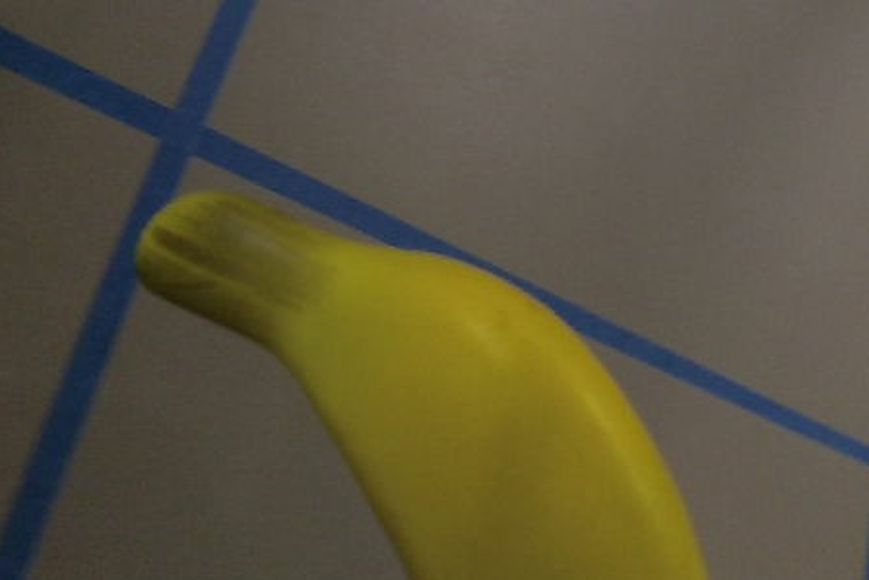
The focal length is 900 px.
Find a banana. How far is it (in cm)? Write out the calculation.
Position in the image: (518, 485)
Edges: (359, 481), (555, 316)
Size in pixels = √((555 − 359)² + (481 − 316)²) = 256 px
Real size ≈ 3.4 cm
Depth = focal length × real size / size in pixels = 900 × 3.4 / 256 = 12.0 cm
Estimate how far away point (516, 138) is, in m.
0.356
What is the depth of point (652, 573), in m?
0.109
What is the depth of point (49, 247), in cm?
25.1
